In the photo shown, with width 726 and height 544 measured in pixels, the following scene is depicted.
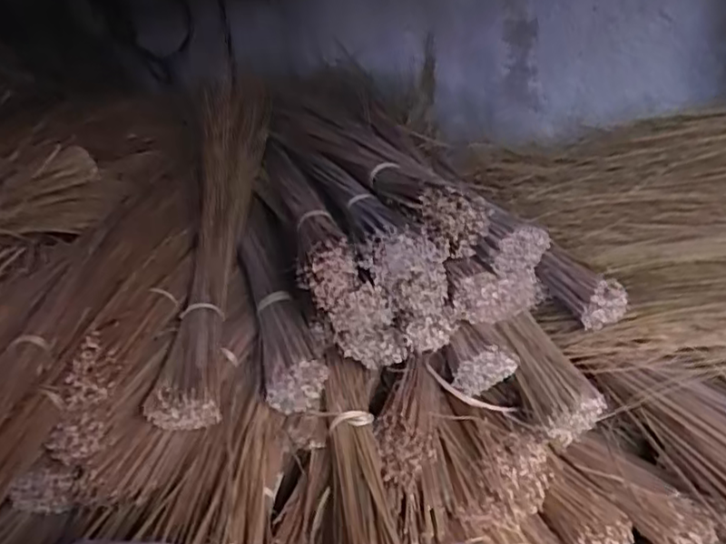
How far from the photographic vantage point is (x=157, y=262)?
828mm

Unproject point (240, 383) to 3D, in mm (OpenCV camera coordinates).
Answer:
(-139, 129, 755)

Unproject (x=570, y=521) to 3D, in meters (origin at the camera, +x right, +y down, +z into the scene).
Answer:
(0.223, 0.269, 0.691)

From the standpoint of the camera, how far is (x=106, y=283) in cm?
80.5

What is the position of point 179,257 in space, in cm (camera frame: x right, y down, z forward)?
(-23.2, -1.9, 83.9)

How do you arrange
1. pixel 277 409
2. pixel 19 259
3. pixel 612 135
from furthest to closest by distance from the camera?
pixel 612 135 → pixel 19 259 → pixel 277 409

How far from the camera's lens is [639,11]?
40.99 inches

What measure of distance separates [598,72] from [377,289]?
74.1 cm

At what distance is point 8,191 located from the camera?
89.5 cm

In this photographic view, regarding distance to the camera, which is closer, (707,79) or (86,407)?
(86,407)

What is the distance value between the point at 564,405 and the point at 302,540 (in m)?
0.276

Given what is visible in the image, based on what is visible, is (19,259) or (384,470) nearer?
(384,470)

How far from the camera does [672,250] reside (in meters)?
0.737

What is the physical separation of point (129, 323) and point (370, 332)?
10.39 inches

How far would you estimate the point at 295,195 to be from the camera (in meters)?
0.872

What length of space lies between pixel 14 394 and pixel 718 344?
2.316 feet

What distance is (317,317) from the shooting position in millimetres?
744

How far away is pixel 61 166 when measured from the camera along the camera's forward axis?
91.3 centimetres

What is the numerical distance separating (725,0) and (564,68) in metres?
0.292

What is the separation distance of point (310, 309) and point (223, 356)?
4.66 inches

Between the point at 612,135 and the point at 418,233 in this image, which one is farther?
the point at 612,135

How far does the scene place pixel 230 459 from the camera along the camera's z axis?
647 millimetres

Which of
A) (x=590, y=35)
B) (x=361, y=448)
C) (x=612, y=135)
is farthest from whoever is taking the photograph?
(x=590, y=35)
